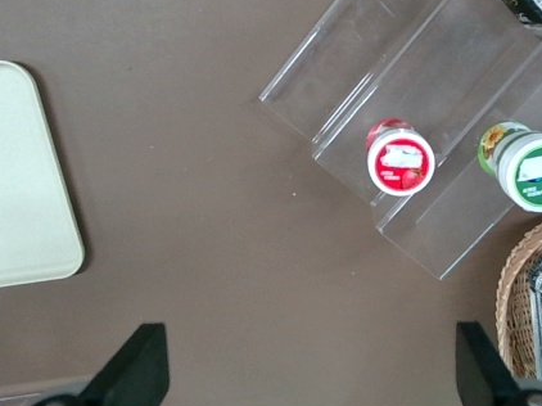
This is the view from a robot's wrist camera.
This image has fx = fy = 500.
The gripper is lined up with the green gum at [534, 167] once it moves 14.1 centimeters right and 2.1 centimeters up.
In the eye-in-hand camera, the up/down gap between the gripper's aim and the red gum at [400, 159] is 1.8 centimeters up.
Relative to the jaws, the side-to-side position of the red gum at [400, 159] is 5.3 centimeters right.
The red gum at [400, 159] lies ahead of the gripper tips, along the gripper axis, by 25.5 centimeters.
